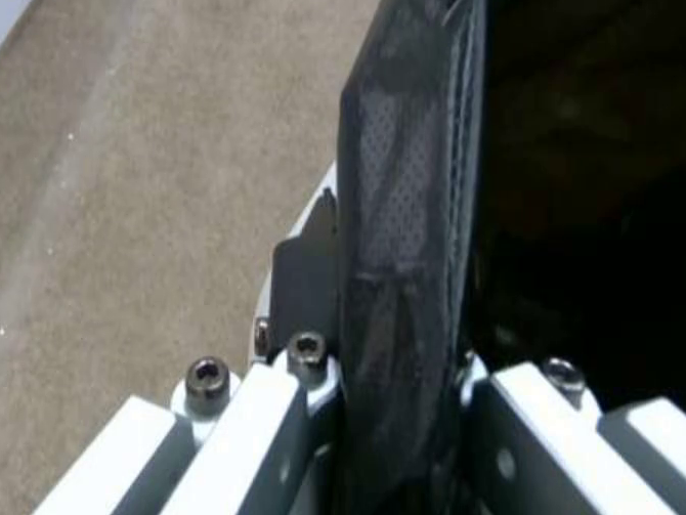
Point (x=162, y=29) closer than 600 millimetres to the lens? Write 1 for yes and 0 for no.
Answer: 0
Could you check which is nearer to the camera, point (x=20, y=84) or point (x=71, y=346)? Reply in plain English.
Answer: Point (x=71, y=346) is nearer.
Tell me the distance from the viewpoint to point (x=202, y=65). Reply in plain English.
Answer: 719 millimetres.
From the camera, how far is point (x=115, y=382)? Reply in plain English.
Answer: 471 millimetres or so.
